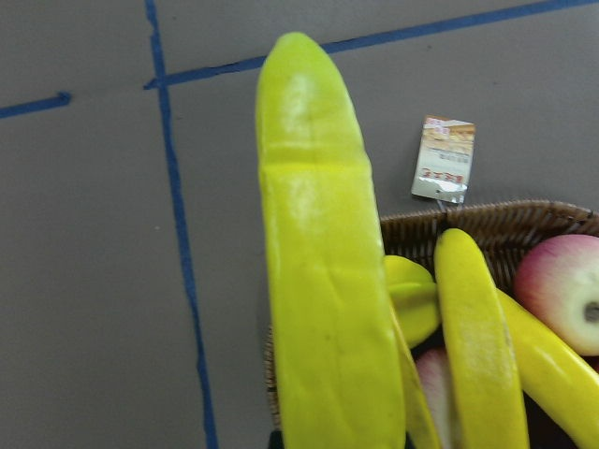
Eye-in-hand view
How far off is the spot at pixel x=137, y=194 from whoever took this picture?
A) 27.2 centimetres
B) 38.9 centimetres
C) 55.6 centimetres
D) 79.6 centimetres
B)
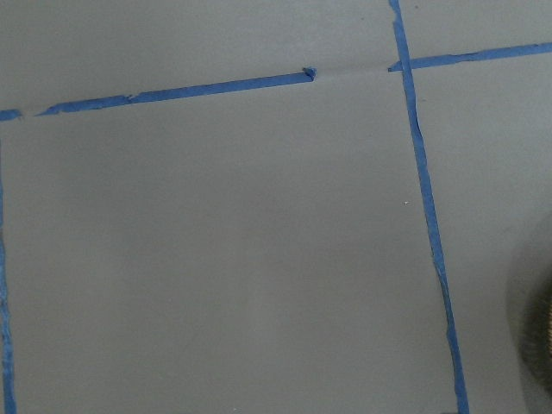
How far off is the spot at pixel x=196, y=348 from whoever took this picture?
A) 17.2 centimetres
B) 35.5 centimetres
B)
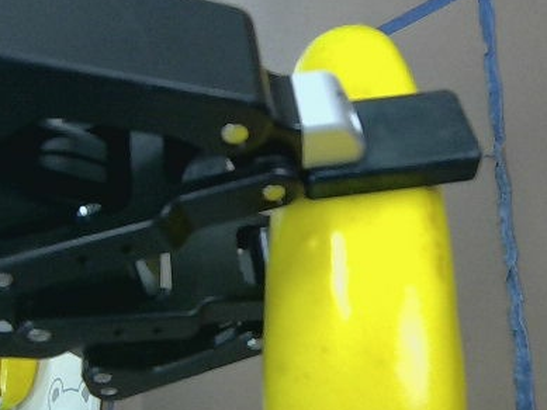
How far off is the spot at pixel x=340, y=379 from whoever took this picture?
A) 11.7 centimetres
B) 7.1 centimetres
A)
